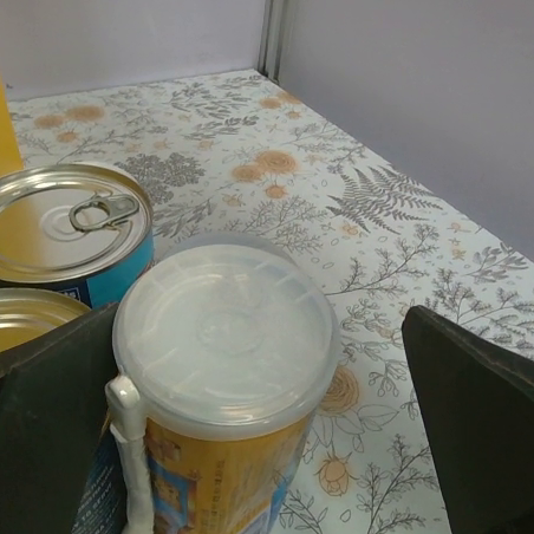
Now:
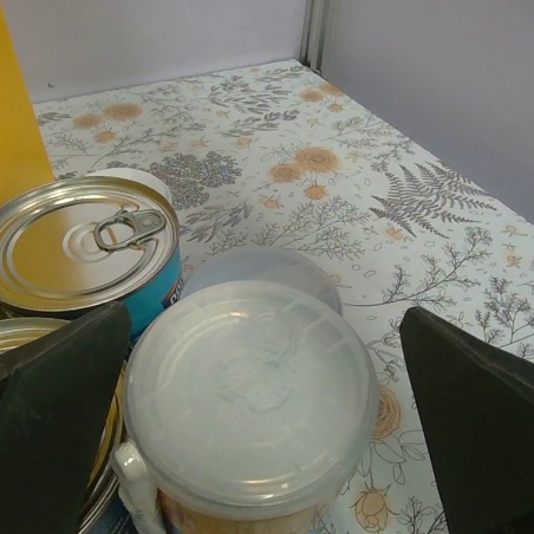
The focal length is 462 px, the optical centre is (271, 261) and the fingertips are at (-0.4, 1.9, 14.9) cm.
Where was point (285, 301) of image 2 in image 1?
[256, 263]
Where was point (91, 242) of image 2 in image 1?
[67, 223]
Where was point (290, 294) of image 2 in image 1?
[260, 257]
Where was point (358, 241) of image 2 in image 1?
[316, 236]
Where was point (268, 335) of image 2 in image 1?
[242, 292]
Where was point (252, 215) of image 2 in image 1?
[215, 212]
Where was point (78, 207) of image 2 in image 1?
[54, 191]
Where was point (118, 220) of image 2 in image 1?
[93, 204]
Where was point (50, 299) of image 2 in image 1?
[27, 272]
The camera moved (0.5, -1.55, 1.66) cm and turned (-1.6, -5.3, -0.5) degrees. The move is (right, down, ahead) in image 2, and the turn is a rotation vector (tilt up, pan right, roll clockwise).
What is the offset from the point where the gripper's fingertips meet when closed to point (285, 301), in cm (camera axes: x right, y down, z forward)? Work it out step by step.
Same point in image 1: (256, 263)
Lens distortion: small
Without the rotation = (256, 263) rotated by (1.6, 5.3, 0.5) degrees = (299, 250)
Parallax in y = 250 − 301 = -51 px
Pixels from centre = 250 − 261 = -11 px
Depth = (focal length × move down − pixels from centre × move ahead) / parallax = (462 × (-1.55) − (-11) × 1.66) / (-51) = (-716.1 − (-18.26)) / (-51) = -697.84 / (-51) = 13.7 cm
Right of the camera = (x − centre x) × depth / focal length = (285 − 271) × 13.7 / 462 = 0.4 cm
Down from the camera = (y − centre y) × depth / focal length = (301 − 261) × 13.7 / 462 = 1.2 cm
From the fingertips = (right, down, depth) − fingertips = (0.4, 1.2, 13.7) − (-0.4, 1.9, 14.9) = (0.8, -0.7, -1.2) cm
If I closed now, would that point be between the fingertips? maybe
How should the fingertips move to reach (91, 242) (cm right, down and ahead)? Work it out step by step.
Same point in image 1: (67, 223)
Lens distortion: small
Without the rotation = (67, 223) rotated by (1.6, 5.3, 0.5) degrees = (116, 210)
Parallax in y = 210 − 242 = -32 px
Pixels from centre = 210 − 261 = -51 px
Depth = (focal length × move down − pixels from centre × move ahead) / parallax = (462 × (-1.55) − (-51) × 1.66) / (-32) = (-716.1 − (-84.66)) / (-32) = -631.44 / (-32) = 19.7 cm
Right of the camera = (x − centre x) × depth / focal length = (91 − 271) × 19.7 / 462 = -7.7 cm
Down from the camera = (y − centre y) × depth / focal length = (242 − 261) × 19.7 / 462 = -0.8 cm
From the fingertips = (right, down, depth) − fingertips = (-7.7, -0.8, 19.7) − (-0.4, 1.9, 14.9) = (-7.3, -2.7, 4.8) cm
If I closed now, would that point be between the fingertips? no
